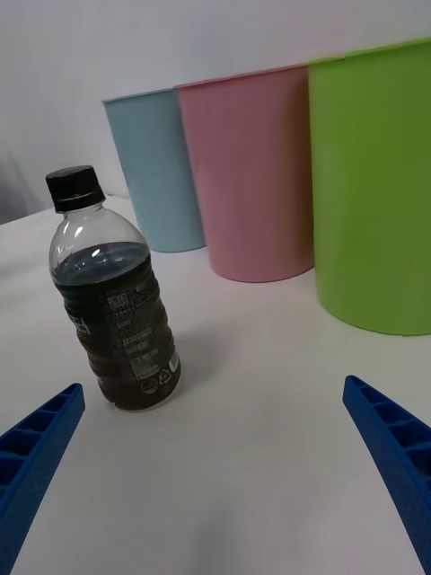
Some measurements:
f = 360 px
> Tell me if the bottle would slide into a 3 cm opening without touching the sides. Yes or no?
No
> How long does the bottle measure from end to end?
Measured along its longest side, the bottle is about 18.5 cm.
